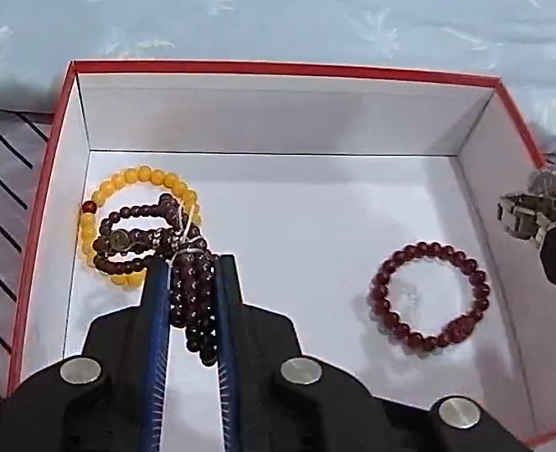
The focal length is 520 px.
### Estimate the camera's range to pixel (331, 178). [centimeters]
28.5 cm.

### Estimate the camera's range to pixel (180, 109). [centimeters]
24.8 cm.

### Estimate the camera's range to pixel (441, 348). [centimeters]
24.2 cm.

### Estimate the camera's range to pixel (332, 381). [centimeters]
8.3 cm.

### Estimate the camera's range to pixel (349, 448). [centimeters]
6.8 cm.

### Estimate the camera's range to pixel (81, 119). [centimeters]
23.5 cm.

